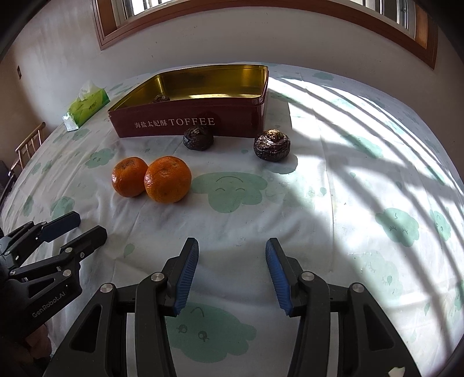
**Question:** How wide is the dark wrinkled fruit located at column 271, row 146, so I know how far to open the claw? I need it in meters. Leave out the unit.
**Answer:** 0.037

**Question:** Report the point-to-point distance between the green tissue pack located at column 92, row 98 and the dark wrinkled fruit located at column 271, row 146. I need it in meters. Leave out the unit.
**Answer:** 0.493

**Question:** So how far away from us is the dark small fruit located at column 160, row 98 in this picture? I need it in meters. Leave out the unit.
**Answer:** 0.255

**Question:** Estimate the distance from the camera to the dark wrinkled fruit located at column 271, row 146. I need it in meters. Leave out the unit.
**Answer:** 0.163

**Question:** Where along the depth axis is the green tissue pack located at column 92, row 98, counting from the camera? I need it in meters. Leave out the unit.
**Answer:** 0.320

